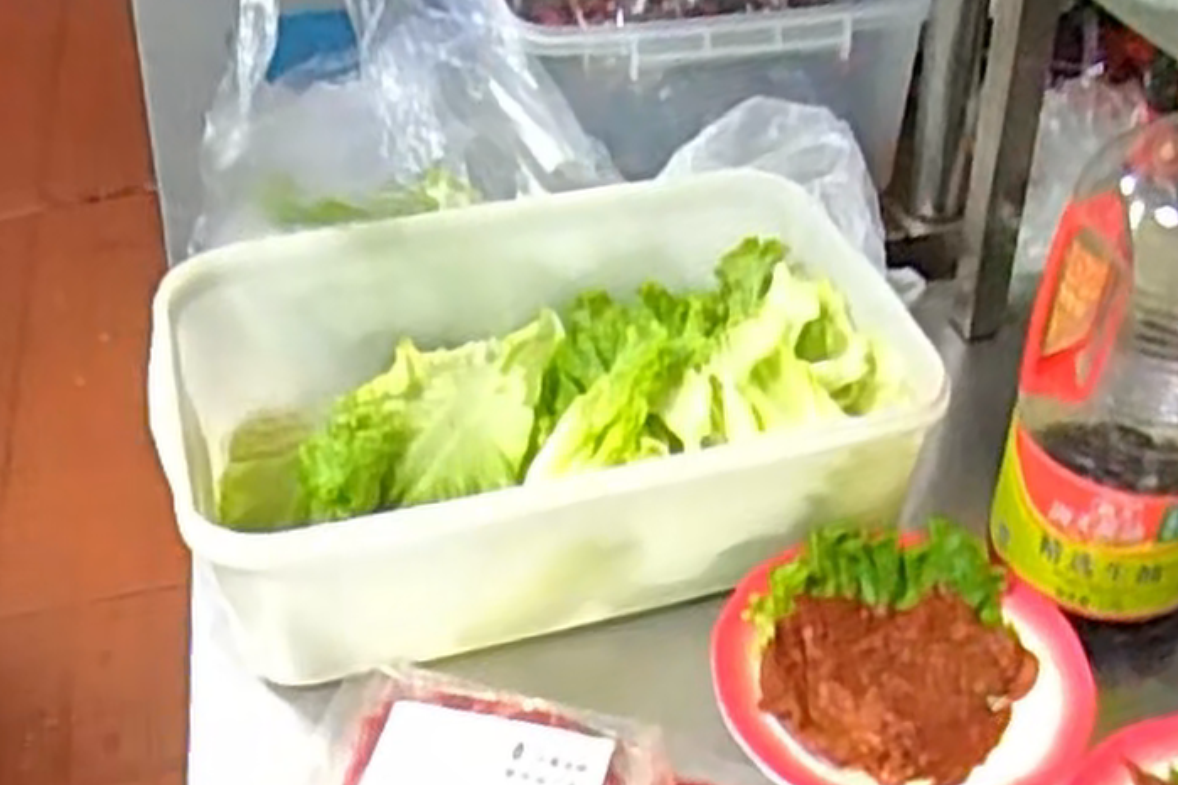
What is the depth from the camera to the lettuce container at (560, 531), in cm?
69.8
